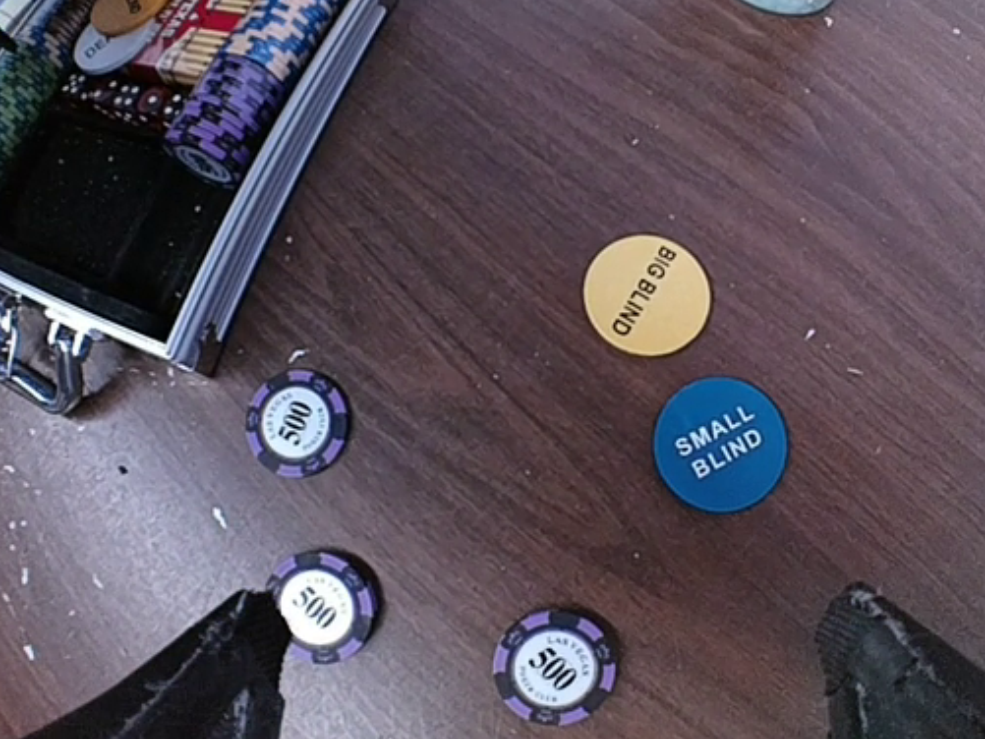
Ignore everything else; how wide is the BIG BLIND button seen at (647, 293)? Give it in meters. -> 0.048 meters
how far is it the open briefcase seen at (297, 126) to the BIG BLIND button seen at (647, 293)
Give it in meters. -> 0.152 meters
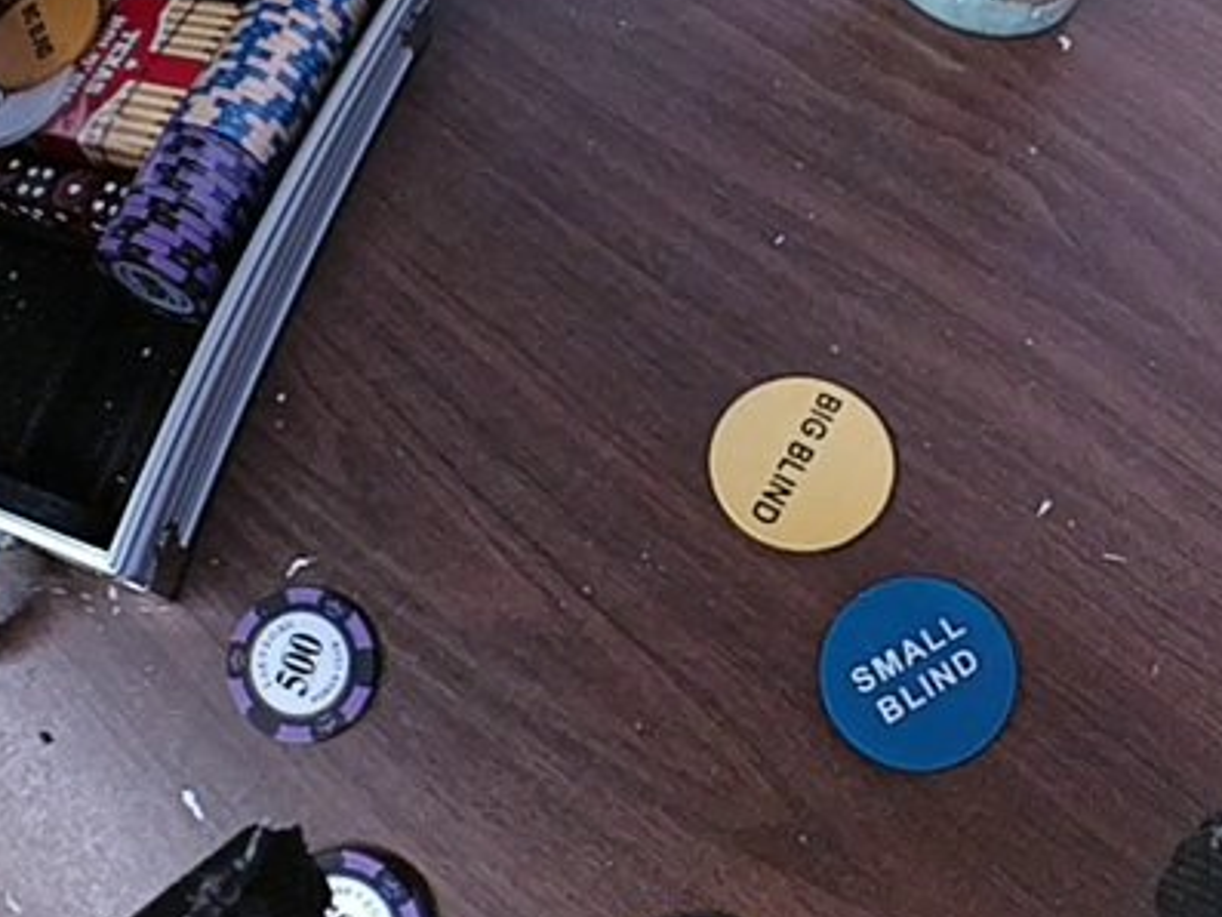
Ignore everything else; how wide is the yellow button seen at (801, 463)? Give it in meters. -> 0.049 meters
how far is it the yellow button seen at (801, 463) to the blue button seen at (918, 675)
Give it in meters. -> 0.062 meters
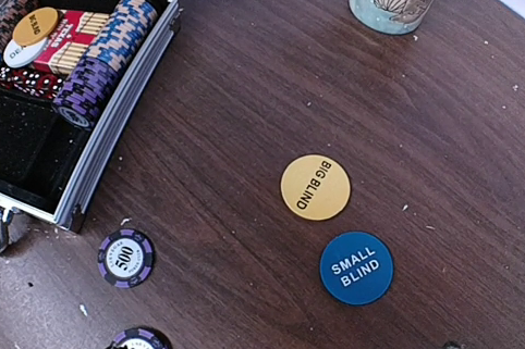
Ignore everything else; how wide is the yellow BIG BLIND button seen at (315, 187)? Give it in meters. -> 0.049 meters
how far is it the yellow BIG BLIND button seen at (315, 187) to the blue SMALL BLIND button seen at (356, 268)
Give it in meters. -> 0.061 meters
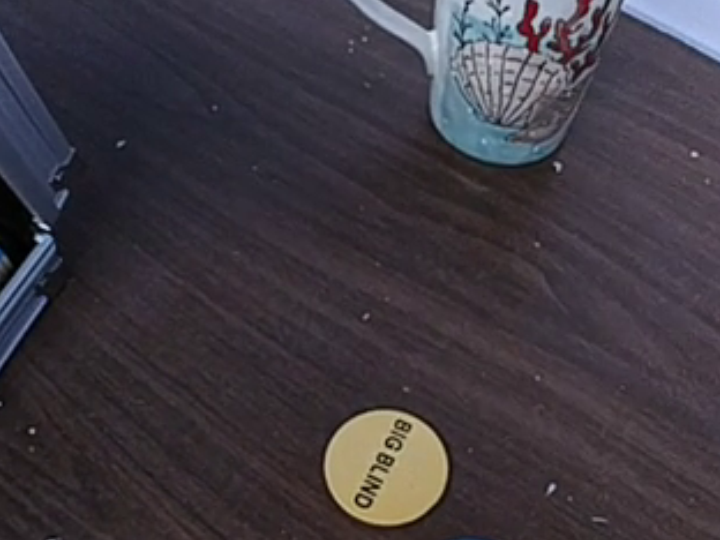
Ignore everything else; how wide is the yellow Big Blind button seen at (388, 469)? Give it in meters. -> 0.048 meters
